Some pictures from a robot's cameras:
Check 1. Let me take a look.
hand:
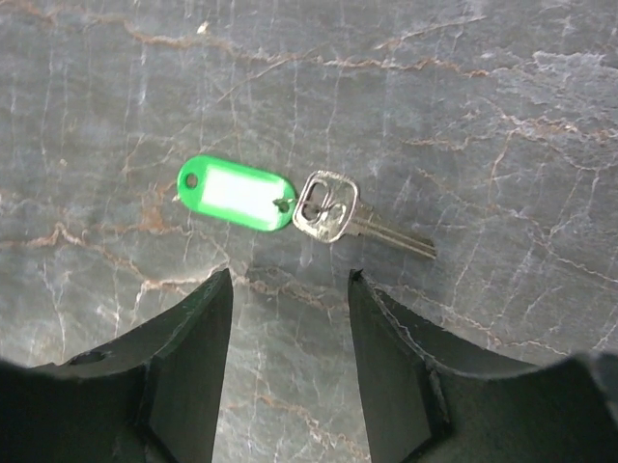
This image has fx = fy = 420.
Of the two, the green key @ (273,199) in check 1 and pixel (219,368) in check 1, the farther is the green key @ (273,199) in check 1.
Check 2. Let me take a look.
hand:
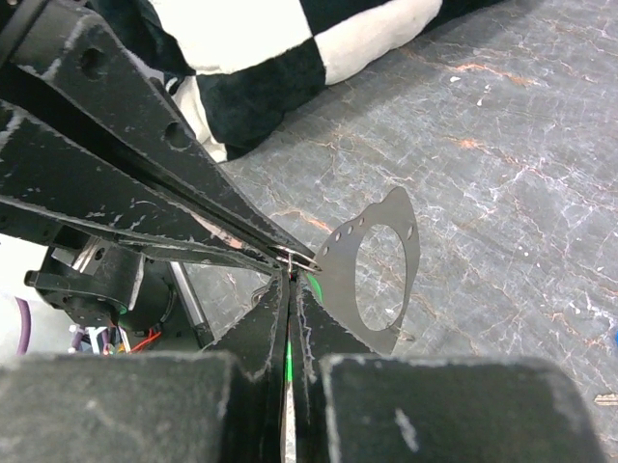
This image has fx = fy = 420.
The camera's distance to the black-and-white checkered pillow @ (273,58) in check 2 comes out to 41.2 cm.
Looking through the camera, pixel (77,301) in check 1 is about 17.9 cm away.
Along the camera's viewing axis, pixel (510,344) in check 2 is 34.7 cm out.
